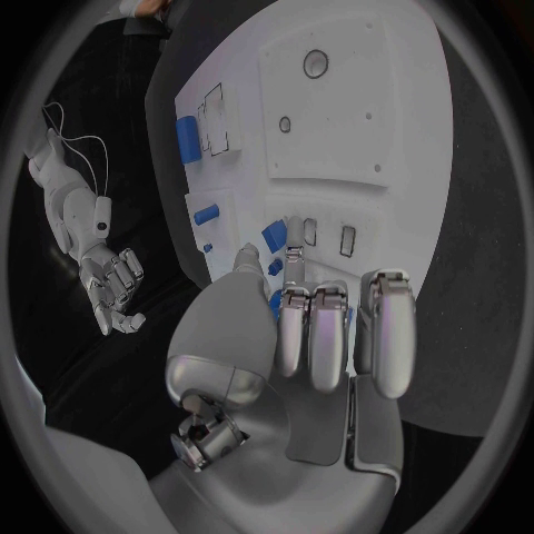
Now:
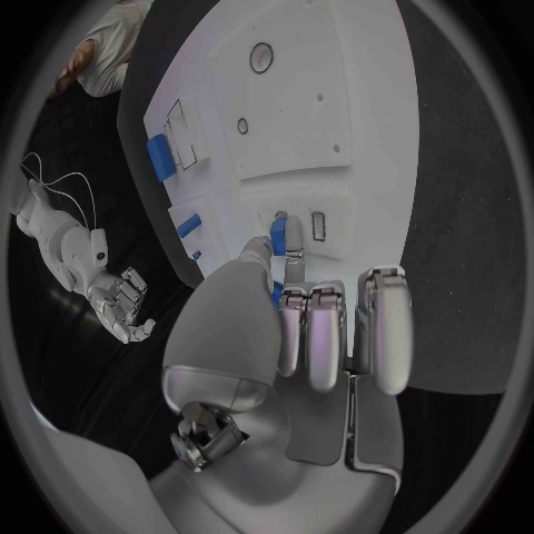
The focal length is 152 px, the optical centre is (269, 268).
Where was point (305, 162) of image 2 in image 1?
[344, 175]
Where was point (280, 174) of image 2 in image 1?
[316, 181]
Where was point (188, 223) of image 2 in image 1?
[205, 211]
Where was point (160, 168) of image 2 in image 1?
[186, 149]
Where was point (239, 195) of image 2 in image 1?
[267, 194]
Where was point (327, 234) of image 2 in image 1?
[355, 250]
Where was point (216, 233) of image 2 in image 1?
[233, 228]
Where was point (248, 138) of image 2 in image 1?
[289, 138]
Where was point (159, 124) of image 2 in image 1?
[192, 105]
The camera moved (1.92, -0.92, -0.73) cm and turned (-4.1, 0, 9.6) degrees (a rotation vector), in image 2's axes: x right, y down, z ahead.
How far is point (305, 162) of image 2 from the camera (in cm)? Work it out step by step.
In image 1: (344, 175)
Lens distortion: too large to triangulate
Depth by eye ≈ 9.9 cm
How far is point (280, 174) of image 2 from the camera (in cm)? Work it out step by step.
In image 1: (316, 181)
Lens distortion: too large to triangulate
Depth by eye ≈ 12.3 cm
